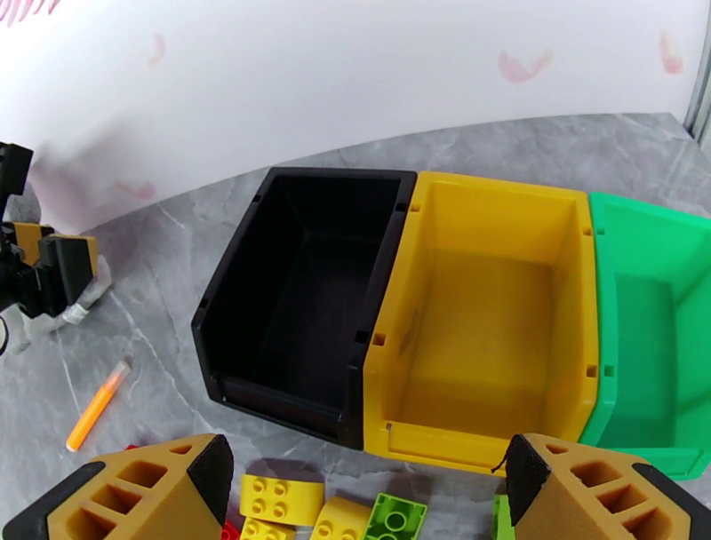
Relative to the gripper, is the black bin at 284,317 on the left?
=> Yes
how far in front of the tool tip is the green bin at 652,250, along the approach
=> Looks like 14.2 cm.
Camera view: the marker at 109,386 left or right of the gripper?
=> Left, judging by the image.
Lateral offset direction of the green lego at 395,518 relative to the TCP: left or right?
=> Right, that's it.
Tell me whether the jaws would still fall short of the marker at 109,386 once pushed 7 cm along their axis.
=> Yes
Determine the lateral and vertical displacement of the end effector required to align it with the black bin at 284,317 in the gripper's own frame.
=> The sideways and vertical offset from the gripper's axis to the black bin at 284,317 is 6.7 cm to the left and 8.6 cm down.
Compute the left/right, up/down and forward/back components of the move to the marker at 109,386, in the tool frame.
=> In the end effector's own frame, reaching the marker at 109,386 takes a move of 25.5 cm to the left, 15.0 cm down and 15.0 cm forward.
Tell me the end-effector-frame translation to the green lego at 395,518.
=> In the end effector's own frame, reaching the green lego at 395,518 takes a move of 1.7 cm to the right, 13.5 cm down and 4.3 cm forward.
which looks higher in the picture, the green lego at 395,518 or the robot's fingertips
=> The robot's fingertips are higher in the picture.
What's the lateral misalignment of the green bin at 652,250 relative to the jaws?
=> For the green bin at 652,250: 21.5 cm to the right.
